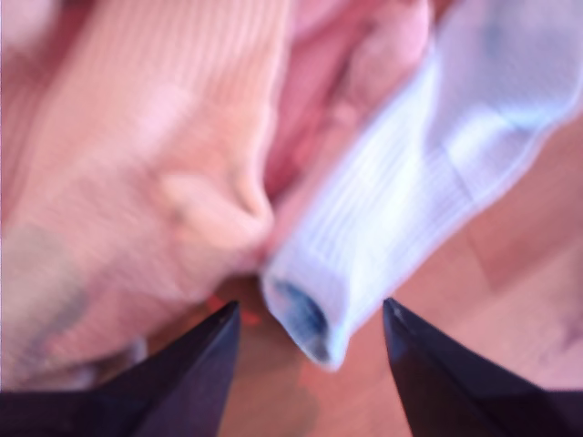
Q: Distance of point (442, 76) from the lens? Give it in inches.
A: 6.5 in
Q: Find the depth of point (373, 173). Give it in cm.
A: 14.8 cm
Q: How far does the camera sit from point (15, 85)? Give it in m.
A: 0.132 m
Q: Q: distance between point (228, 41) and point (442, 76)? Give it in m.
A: 0.087 m
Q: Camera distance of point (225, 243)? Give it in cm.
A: 11.6 cm
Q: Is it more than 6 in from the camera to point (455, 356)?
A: no
